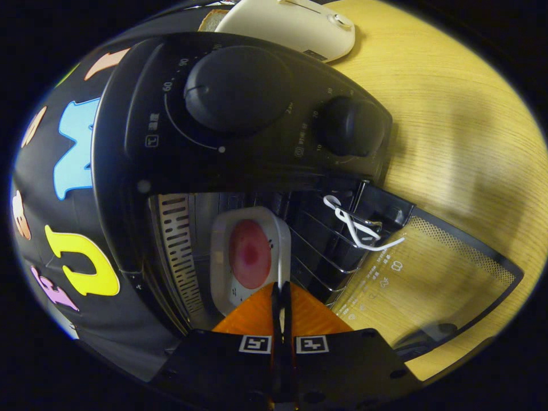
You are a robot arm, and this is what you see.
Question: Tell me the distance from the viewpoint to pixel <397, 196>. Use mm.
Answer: 105

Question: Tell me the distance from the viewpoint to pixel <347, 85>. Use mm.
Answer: 81

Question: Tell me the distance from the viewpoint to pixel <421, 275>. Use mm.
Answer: 103

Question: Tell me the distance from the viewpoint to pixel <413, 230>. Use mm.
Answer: 117

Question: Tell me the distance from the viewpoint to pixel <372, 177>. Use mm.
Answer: 130

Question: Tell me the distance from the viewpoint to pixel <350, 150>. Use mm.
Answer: 90

